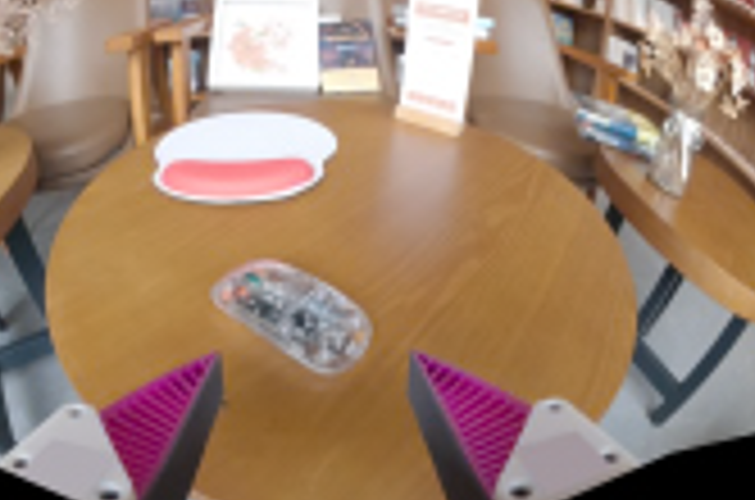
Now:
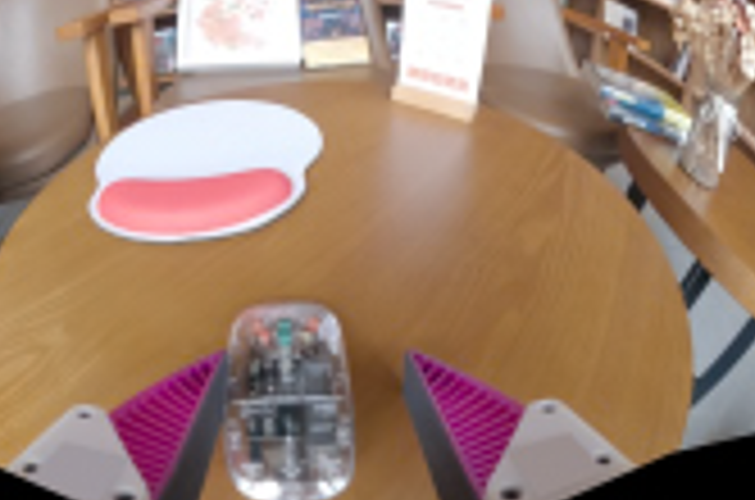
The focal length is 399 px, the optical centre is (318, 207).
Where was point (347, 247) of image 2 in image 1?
[353, 213]
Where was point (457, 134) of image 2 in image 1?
[445, 144]
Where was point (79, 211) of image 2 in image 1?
[142, 183]
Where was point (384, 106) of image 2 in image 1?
[388, 122]
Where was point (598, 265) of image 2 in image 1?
[549, 238]
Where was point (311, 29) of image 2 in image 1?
[328, 59]
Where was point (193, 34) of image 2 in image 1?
[224, 56]
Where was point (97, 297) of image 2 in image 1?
[164, 237]
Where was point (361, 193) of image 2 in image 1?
[365, 180]
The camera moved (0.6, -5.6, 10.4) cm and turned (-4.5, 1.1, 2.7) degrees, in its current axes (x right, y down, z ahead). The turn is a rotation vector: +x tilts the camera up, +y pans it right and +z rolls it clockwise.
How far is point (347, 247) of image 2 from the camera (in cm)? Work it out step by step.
Same point in image 1: (353, 213)
Lens distortion: small
With the camera's turn undone = (353, 213) rotated by (4.5, -1.1, -2.7) degrees = (345, 180)
Parallax in y = 180 - 247 = -67 px
Pixels from centre = 180 - 207 = -27 px
Depth = (focal length * move down - pixels from centre * move ahead) / parallax = (399 * (-5.6) - (-27) * 10.4) / (-67) = (-2234.4 - (-280.8)) / (-67) = -1953.6 / (-67) = 29.2 cm
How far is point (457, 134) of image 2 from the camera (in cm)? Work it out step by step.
Same point in image 1: (445, 144)
Lens distortion: small
With the camera's turn undone = (445, 144) rotated by (4.5, -1.1, -2.7) degrees = (435, 106)
Parallax in y = 106 - 134 = -28 px
Pixels from centre = 106 - 207 = -101 px
Depth = (focal length * move down - pixels from centre * move ahead) / parallax = (399 * (-5.6) - (-101) * 10.4) / (-28) = (-2234.4 - (-1050.4)) / (-28) = -1184 / (-28) = 42.3 cm
